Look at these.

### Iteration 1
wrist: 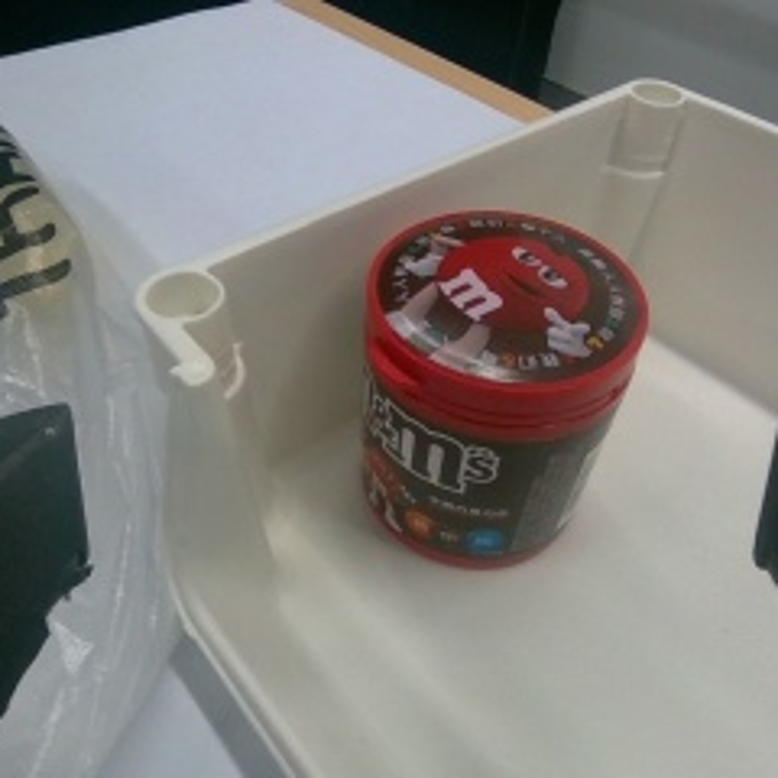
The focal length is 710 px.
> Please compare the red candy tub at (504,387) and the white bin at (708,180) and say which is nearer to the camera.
red candy tub

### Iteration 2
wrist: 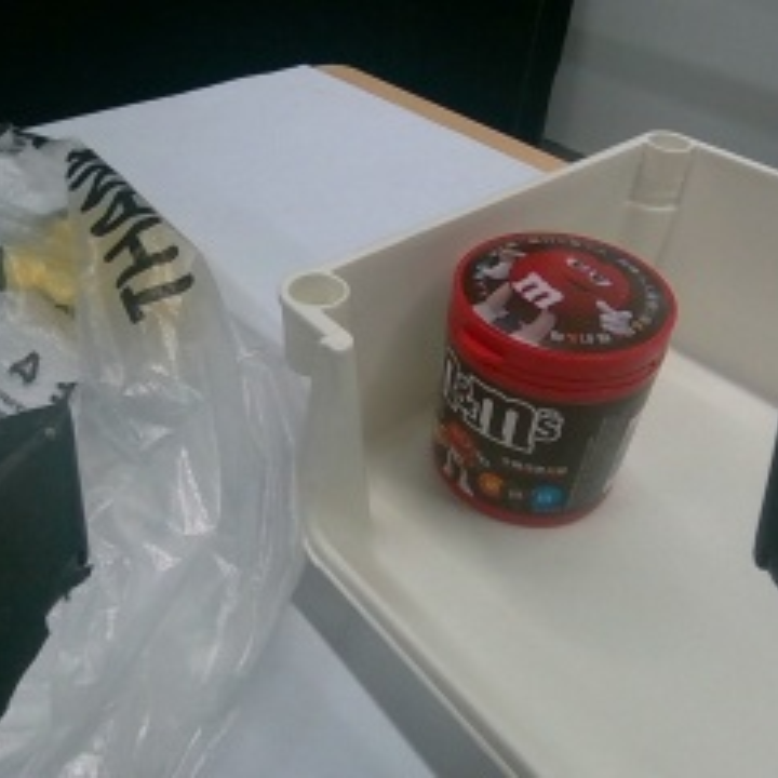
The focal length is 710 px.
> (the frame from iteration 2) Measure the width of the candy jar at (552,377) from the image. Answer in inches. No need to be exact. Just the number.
2
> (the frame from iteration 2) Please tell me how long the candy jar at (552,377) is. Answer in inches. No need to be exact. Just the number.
4
